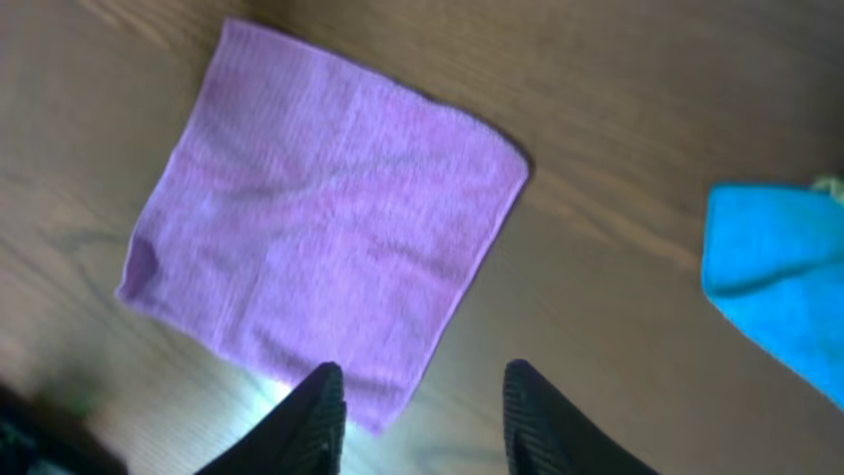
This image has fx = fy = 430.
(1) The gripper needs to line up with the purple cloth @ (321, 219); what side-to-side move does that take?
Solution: 3.4 inches left
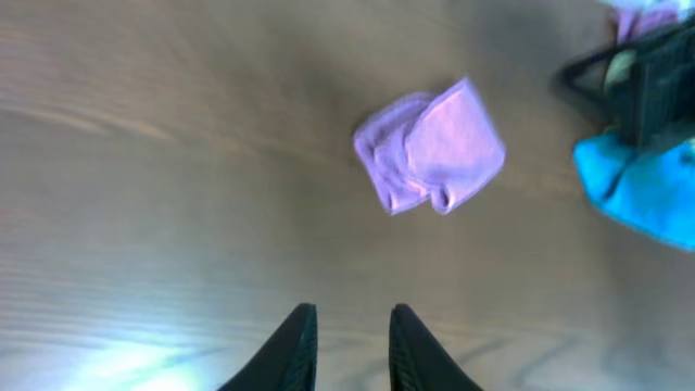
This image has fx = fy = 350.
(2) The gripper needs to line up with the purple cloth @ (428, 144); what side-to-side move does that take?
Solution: 3.3 inches right
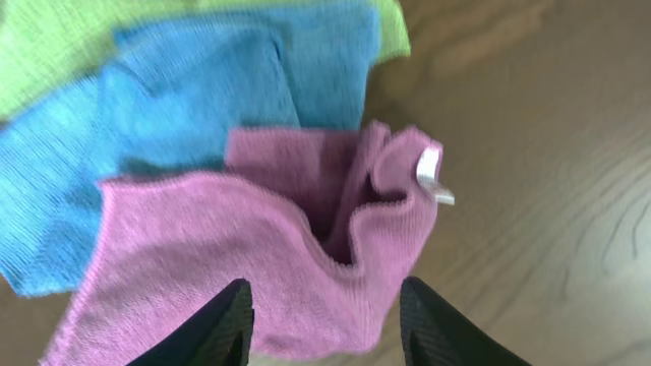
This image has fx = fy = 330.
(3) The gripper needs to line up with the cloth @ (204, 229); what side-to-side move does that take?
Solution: 2.6 inches left
